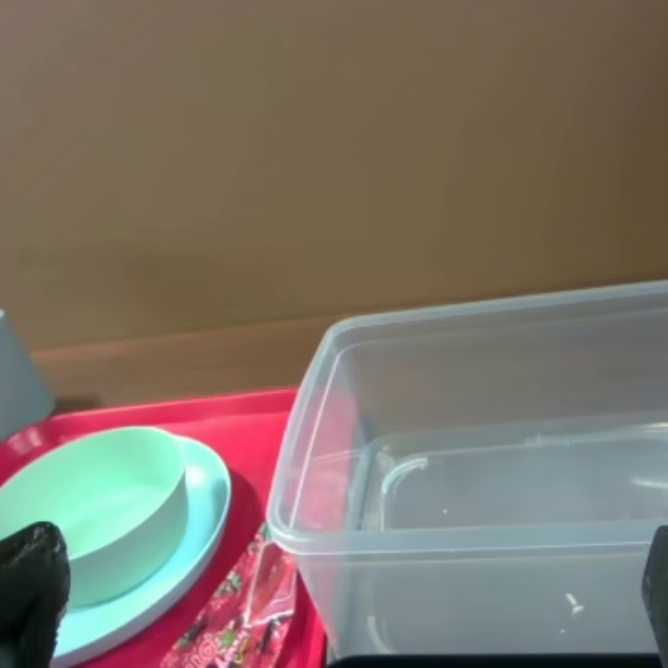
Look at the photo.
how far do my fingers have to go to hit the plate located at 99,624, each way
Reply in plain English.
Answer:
To touch the plate located at 99,624, the robot must shift its gripper 13.0 centimeters to the left, 18.7 centimeters down and 13.9 centimeters forward.
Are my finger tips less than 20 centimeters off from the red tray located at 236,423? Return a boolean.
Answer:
false
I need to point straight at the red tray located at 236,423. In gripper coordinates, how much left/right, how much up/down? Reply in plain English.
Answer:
To line the gripper up with the red tray located at 236,423 in its own frame, it should move 9.6 centimeters to the left and 18.9 centimeters down.
